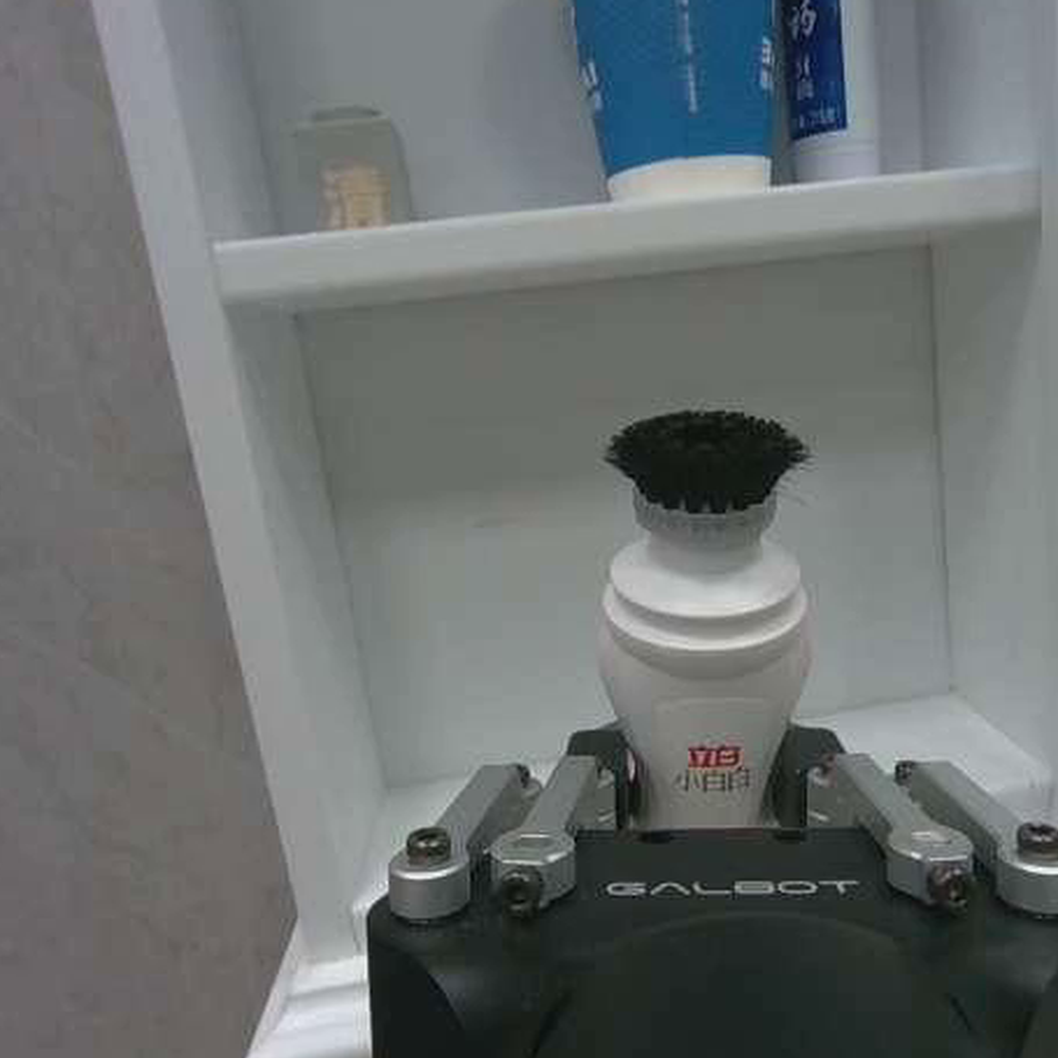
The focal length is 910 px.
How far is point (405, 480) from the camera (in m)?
0.374
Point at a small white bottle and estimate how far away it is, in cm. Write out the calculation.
Location: (828, 131)
Edges: (787, 76), (875, 72)
Span in pixels = √((875 − 787)² + (76 − 72)²) = 88 px
Physical span ≈ 3.1 cm
Distance = focal length × physical span / span in pixels = 910 × 3.1 / 88 = 32.1 cm
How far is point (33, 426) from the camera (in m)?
0.349
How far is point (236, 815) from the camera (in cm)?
39.1
